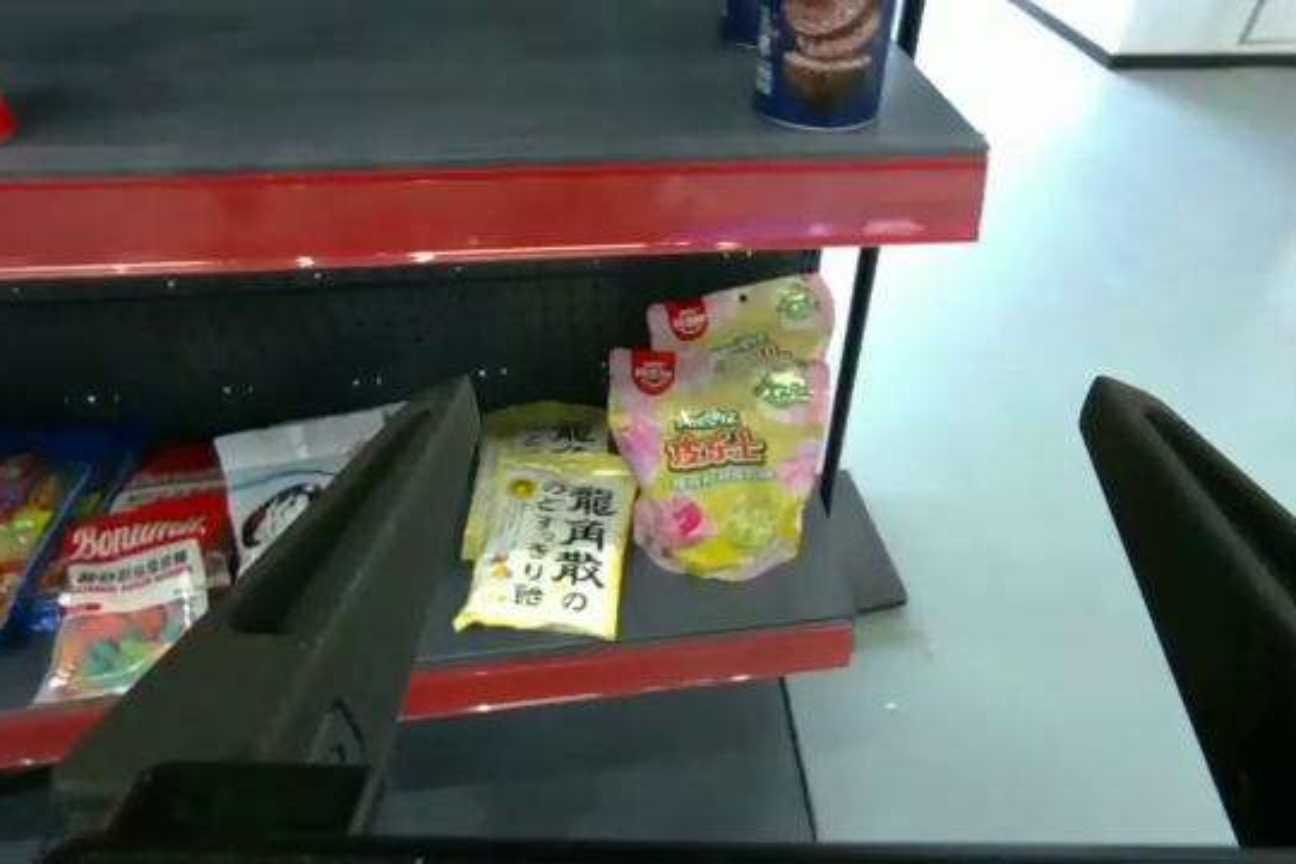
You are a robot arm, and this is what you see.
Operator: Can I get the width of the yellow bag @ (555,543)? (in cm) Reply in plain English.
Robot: Approximately 12.2 centimeters.
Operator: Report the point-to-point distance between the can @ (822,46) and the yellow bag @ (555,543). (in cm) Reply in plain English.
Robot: Best guess: 47.1 centimeters.
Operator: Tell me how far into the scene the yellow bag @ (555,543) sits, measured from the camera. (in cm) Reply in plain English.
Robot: Roughly 69.8 centimeters from the viewpoint.
